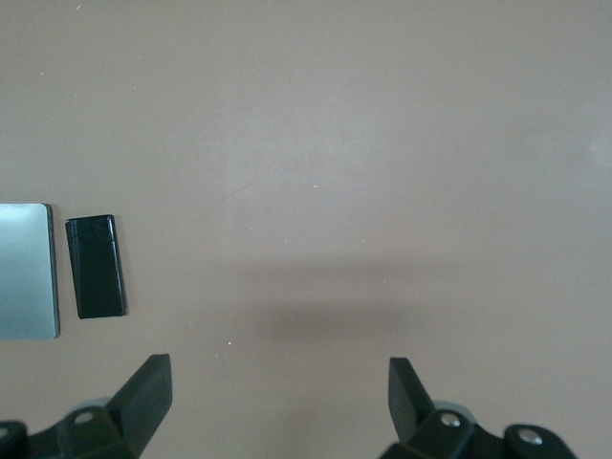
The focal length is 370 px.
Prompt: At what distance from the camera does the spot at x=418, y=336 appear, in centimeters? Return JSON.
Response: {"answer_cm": 57}

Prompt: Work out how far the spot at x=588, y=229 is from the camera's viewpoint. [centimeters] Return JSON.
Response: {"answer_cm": 56}

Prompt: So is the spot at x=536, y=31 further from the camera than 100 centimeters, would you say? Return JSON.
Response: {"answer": false}

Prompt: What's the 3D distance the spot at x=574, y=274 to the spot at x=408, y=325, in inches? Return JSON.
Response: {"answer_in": 10}

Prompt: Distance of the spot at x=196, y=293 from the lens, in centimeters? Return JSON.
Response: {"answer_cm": 57}

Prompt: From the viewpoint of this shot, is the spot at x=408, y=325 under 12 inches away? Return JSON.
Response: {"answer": false}

